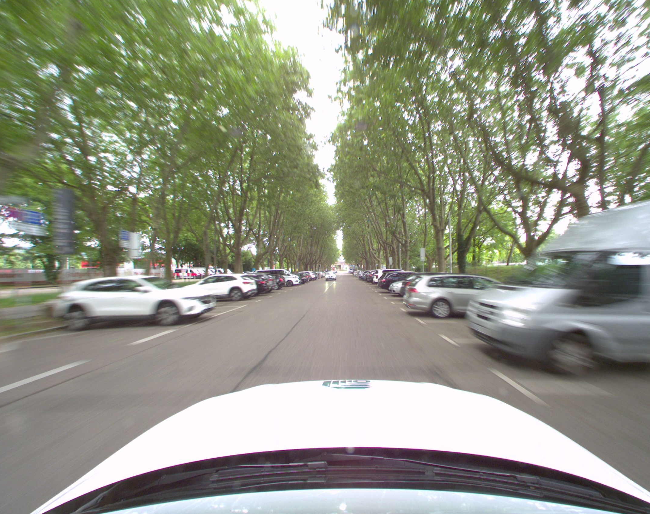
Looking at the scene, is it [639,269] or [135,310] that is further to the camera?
[135,310]

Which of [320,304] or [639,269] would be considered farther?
[320,304]

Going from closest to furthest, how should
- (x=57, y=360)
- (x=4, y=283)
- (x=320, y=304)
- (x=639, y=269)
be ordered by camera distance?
(x=639, y=269), (x=57, y=360), (x=320, y=304), (x=4, y=283)

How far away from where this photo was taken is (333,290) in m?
22.5

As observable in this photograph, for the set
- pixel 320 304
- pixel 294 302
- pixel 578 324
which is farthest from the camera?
pixel 294 302

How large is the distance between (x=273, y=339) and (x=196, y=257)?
3107 inches

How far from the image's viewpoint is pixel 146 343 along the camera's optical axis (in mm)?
6853

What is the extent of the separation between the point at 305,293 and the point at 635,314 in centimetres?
1717

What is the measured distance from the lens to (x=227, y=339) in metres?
6.94

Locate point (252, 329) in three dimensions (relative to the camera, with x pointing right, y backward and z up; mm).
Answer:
(-1930, -7996, -1931)

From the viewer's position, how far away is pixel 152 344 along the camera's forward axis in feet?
22.3

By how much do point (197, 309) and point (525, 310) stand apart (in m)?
8.60

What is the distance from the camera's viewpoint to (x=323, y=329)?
7.53 meters

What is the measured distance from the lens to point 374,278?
1051 inches

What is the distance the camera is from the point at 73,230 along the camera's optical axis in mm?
13326

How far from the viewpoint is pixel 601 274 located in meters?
5.09

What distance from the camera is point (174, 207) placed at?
99.9ft

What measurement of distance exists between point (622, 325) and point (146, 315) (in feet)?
36.2

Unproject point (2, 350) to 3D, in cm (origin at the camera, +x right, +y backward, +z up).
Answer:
(-752, -728, -216)

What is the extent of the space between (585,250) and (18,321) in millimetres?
16645

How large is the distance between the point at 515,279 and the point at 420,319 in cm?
401

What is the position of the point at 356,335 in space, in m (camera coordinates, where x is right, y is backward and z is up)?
(0.74, -6.70, -1.81)

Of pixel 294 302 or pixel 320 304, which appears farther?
pixel 294 302
